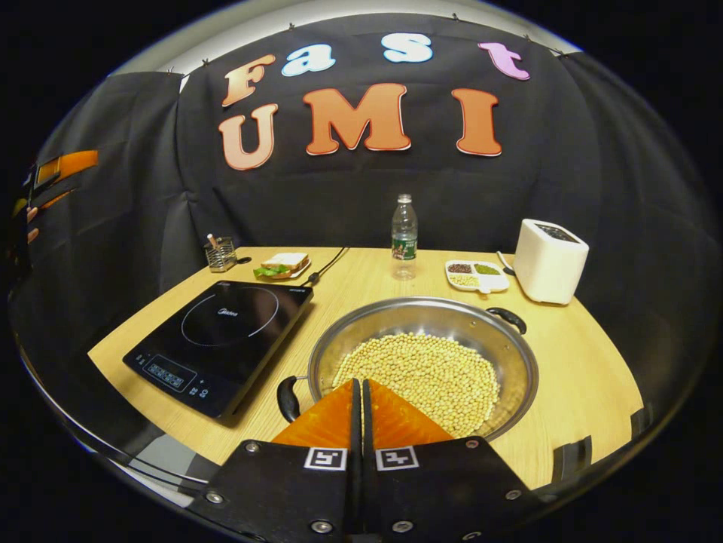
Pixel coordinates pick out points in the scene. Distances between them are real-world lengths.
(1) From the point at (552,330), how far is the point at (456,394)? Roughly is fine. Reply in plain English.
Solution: Around 28 cm.
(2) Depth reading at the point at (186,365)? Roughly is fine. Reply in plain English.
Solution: It's about 26 cm away.
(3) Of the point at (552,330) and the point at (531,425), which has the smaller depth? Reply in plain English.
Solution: The closer one is the point at (531,425).
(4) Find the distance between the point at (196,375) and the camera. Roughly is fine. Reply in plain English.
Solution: 25 cm, roughly.
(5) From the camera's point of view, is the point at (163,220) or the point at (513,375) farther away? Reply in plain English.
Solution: The more distant is the point at (163,220).
